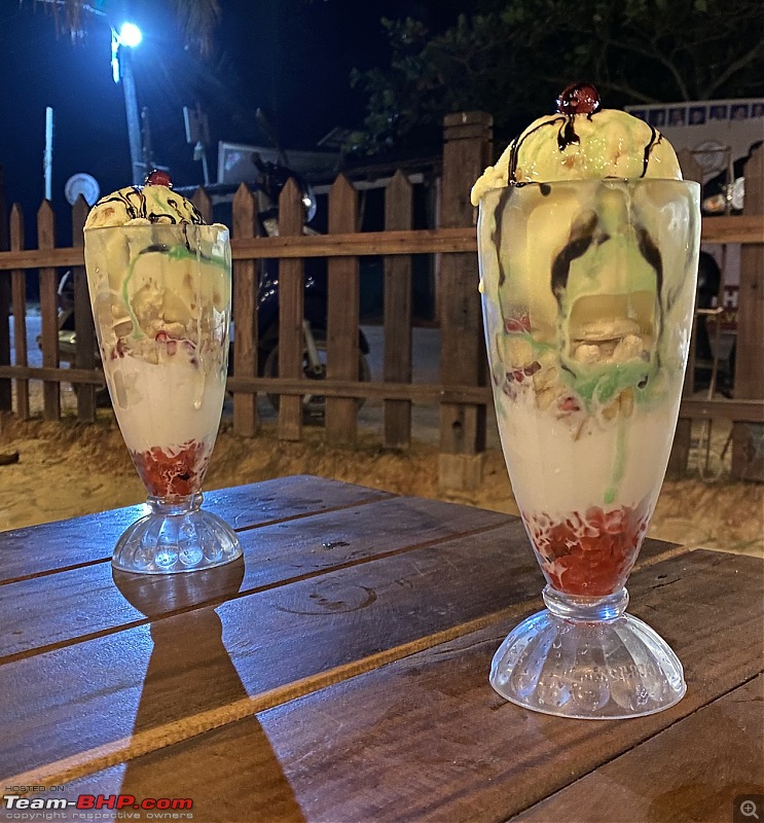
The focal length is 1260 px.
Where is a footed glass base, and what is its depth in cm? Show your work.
Location: (587, 660)
Edge pixels: (497, 652), (682, 671)
Size in pixels = √((682 - 497)² + (671 - 652)²) = 186 px
Physical size ≈ 6.5 cm
Depth = focal length × physical size / size in pixels = 1260 × 6.5 / 186 = 44.0 cm
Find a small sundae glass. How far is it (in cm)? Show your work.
Location: (586, 389)
Edge pixels: (586, 85), (586, 713)
Size in pixels = 713 - 85 = 628 px
Physical size ≈ 21.7 cm
Depth = focal length × physical size / size in pixels = 1260 × 21.7 / 628 = 43.5 cm
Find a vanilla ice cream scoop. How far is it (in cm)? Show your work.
Location: (582, 147)
Edge pixels: (477, 180), (664, 137)
Size in pixels = √((664 - 477)² + (180 - 137)²) = 192 px
Physical size ≈ 6.6 cm
Depth = focal length × physical size / size in pixels = 1260 × 6.6 / 192 = 43.3 cm
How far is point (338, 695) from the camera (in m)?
0.43
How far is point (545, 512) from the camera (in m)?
0.45
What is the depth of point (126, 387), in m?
0.54
